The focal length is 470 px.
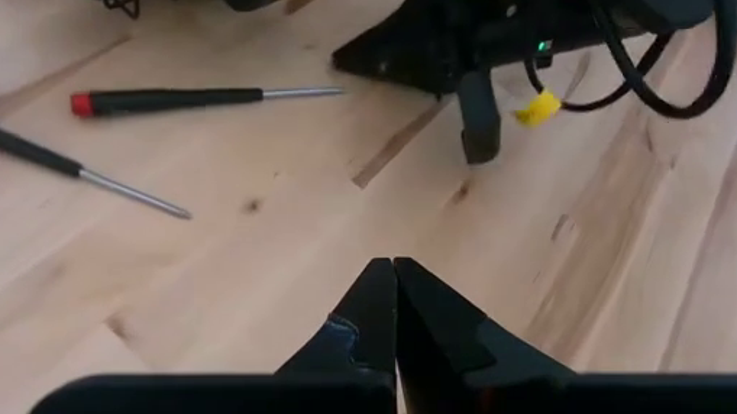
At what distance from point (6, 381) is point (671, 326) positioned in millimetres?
392

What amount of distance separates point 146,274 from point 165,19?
6.89 inches

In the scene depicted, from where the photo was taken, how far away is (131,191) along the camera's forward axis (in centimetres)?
24.8

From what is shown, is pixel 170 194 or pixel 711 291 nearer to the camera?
pixel 170 194

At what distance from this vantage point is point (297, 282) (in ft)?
0.847

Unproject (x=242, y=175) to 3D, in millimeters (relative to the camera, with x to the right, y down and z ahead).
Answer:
(-75, -19, 275)

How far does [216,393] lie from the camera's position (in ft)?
0.113

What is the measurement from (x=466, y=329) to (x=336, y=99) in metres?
0.269

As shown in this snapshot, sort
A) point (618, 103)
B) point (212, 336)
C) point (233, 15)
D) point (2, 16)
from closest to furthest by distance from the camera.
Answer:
point (212, 336), point (2, 16), point (233, 15), point (618, 103)

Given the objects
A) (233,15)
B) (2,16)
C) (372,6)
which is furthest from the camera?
(372,6)

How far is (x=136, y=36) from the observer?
0.953 ft

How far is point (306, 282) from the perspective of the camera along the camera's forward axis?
0.852ft

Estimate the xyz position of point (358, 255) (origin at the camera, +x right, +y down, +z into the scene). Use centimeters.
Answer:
(-0.6, 2.8, 27.8)

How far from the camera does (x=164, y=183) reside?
0.257m

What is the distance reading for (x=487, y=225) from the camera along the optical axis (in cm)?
31.9

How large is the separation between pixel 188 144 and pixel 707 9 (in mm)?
270

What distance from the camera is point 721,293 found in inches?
14.27

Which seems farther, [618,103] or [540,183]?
[618,103]

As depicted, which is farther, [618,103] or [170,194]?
[618,103]

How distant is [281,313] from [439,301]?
0.593 ft

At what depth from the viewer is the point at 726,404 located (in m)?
0.037

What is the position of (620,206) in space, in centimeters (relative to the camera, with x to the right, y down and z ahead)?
(19.4, -0.1, 36.8)

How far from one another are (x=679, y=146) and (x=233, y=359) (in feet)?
1.360
